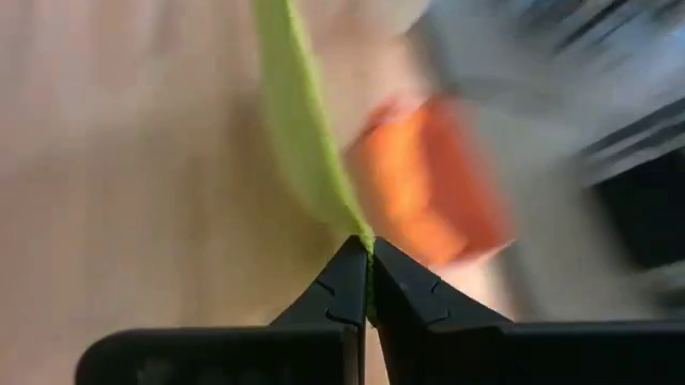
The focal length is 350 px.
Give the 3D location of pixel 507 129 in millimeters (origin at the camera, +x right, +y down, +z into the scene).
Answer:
(1185, -439, 2463)

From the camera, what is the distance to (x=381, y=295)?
89mm

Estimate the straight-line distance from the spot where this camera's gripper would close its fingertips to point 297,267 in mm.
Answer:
266

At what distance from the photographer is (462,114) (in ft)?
7.481

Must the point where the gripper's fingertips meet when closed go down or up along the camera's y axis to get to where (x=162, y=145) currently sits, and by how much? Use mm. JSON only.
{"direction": "up", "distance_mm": 65}

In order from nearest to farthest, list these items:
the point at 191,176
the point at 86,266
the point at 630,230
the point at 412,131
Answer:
the point at 86,266 < the point at 191,176 < the point at 412,131 < the point at 630,230

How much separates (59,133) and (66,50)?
9.7 cm

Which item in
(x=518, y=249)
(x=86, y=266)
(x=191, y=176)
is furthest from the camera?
(x=518, y=249)

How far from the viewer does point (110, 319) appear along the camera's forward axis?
10.71 inches

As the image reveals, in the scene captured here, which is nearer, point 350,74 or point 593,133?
point 350,74

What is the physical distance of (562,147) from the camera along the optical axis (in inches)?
106.65

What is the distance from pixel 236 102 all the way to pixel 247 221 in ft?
0.494

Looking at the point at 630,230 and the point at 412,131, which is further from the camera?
the point at 630,230

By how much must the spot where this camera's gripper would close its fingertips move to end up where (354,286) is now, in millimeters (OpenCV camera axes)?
(-8, 1, -37)

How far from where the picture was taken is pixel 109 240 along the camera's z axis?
294 millimetres

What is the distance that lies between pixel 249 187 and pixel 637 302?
2.853 meters

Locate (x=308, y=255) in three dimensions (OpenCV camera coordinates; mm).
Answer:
(-34, 67, 374)

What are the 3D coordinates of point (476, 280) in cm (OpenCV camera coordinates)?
(18.5, 12.1, 47.3)

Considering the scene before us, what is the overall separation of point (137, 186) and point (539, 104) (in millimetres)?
3194

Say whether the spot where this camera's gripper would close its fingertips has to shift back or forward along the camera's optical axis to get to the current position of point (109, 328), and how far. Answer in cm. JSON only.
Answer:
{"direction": "forward", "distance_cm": 16.0}

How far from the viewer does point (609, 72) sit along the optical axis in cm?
376.0

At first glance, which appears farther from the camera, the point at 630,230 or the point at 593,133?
the point at 593,133

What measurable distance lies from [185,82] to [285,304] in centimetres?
26.8

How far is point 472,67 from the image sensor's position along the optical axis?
2.593m

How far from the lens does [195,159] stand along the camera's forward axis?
360mm

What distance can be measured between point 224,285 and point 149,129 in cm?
17.4

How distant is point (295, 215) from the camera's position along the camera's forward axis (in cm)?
38.7
